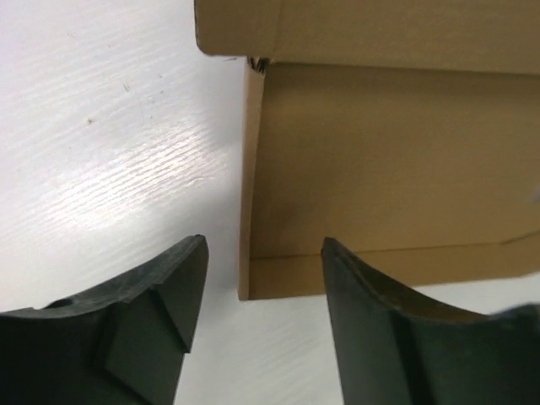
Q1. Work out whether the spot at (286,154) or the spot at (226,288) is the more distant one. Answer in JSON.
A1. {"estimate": "spot at (226,288)"}

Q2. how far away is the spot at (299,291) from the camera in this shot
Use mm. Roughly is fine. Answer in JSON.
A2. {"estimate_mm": 208}

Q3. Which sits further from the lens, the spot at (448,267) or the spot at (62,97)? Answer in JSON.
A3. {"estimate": "spot at (448,267)"}

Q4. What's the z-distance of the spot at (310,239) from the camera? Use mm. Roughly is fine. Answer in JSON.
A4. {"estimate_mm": 205}

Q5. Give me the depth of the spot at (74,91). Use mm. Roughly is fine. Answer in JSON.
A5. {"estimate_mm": 189}

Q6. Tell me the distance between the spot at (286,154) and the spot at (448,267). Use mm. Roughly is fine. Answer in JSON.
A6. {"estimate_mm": 155}

